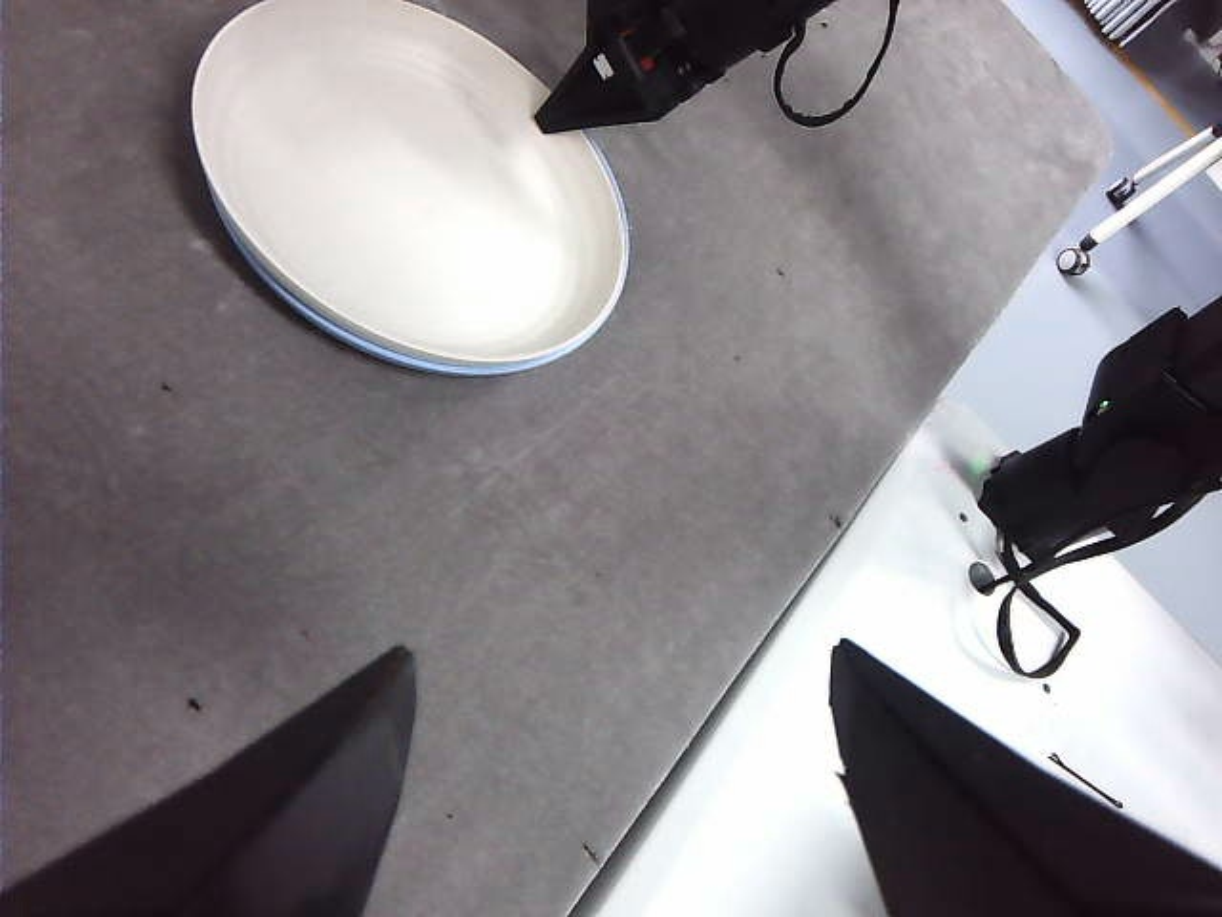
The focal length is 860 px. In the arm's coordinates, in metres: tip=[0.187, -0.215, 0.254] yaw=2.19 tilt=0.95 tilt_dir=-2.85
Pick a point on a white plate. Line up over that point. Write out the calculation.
White plate: pixel (388, 182)
Going straight down, the gripper lands at: (363, 843)
Gap right in the image ~ -0.035 m, ignoring height (the point only appears right of the landing spot because of the viewpoint)
Gap up in the image ~ 0.288 m
Image right, in the arm's axes = (cos(yaw), sin(yaw)) = (cos(2.19), sin(2.19)) = (-0.580, 0.814)
Image up, in the arm's axes = (-sin(yaw), cos(yaw)) = (-0.814, -0.580)
Move = gap right * image right + gap up * image up = -0.035 * (-0.580, 0.814) + 0.288 * (-0.814, -0.580) = (-0.214, -0.196) m
New position = tip + move = (0.187, -0.215) + (-0.214, -0.196) = (-0.027, -0.411) m
Length of the move = sqrt((-0.214)**2 + (-0.196)**2) = 0.290 m
Lined up before moving (within 0.02 m)? 0.290 >= 0.02, so no
